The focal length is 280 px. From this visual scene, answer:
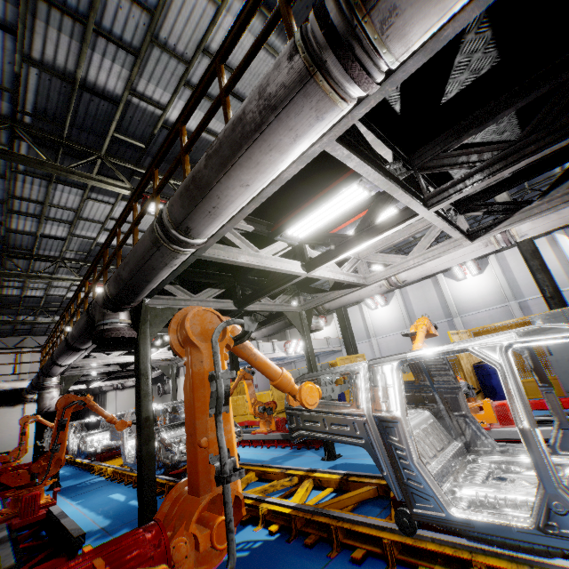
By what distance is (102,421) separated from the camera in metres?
15.2

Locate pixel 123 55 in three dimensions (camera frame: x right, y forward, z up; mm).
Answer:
(-3574, 6301, 5070)

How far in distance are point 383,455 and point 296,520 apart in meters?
1.78

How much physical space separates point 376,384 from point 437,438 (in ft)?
5.23

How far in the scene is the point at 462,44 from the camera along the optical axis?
242 cm

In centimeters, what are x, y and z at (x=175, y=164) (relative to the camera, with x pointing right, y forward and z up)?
(-153, 399, 169)

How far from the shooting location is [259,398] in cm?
1359

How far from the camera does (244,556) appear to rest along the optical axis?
3318mm

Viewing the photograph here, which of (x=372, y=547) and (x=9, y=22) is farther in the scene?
(x=9, y=22)

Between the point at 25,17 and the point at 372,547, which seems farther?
the point at 25,17

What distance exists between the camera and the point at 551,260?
66.0 feet

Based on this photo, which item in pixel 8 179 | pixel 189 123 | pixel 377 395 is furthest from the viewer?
pixel 8 179

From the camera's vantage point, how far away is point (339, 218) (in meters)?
4.10

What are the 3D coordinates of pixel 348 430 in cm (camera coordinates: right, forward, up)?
(66, 293, -151)

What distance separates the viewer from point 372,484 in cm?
409

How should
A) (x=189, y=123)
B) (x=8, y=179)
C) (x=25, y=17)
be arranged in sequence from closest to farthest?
(x=25, y=17) → (x=189, y=123) → (x=8, y=179)

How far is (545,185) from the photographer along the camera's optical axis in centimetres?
1566

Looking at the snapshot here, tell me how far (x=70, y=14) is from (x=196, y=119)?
3106mm

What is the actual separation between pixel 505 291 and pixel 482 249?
21.5 meters

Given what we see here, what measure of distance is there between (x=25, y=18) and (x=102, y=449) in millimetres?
13038

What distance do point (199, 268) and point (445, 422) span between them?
479 centimetres

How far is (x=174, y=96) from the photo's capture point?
729 cm
